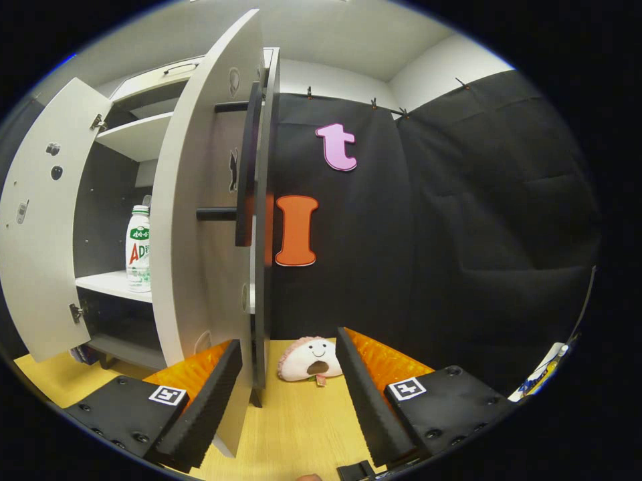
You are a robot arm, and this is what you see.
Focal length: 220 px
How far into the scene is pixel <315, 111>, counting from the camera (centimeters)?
88.4 centimeters
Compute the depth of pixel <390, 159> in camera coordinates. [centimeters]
94.6 centimeters
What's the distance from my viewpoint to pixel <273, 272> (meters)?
0.805 meters
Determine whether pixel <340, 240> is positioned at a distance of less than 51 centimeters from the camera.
No
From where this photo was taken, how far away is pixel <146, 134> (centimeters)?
34.2 centimeters
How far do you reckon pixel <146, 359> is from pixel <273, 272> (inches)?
23.1 inches
